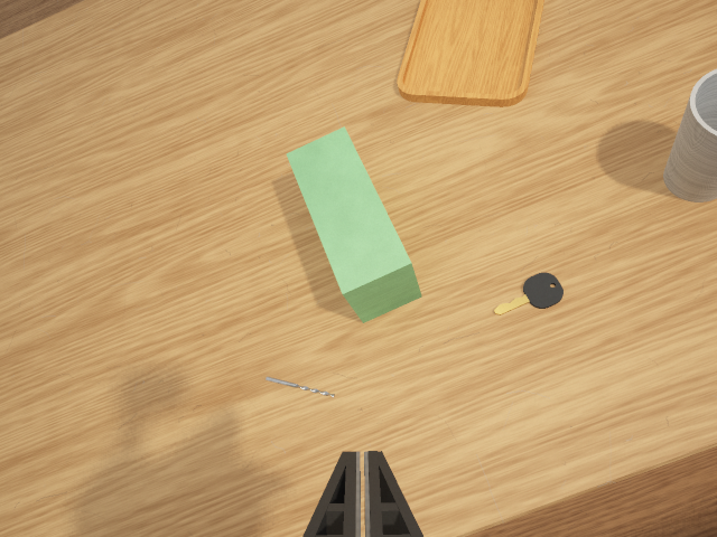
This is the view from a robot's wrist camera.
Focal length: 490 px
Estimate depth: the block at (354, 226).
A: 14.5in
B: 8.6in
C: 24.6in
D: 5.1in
A
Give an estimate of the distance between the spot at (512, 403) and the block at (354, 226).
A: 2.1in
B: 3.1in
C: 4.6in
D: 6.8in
D
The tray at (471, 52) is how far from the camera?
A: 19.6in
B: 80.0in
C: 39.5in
A
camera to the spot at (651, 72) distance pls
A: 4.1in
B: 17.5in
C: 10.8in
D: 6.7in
B
